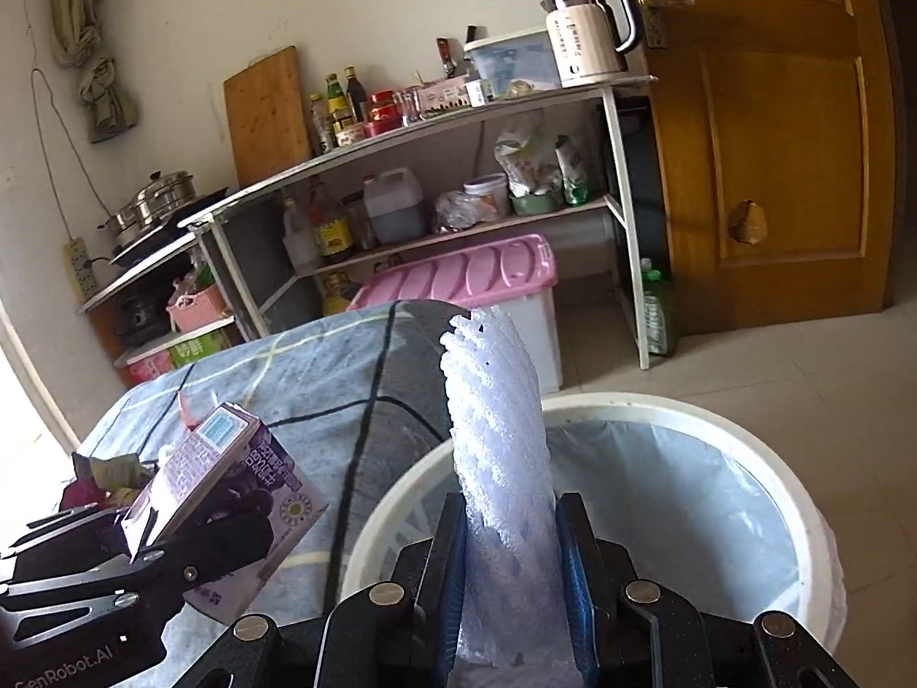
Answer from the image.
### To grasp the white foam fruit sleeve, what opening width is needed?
roughly 23 mm

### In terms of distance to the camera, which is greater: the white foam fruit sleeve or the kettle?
The kettle, by depth.

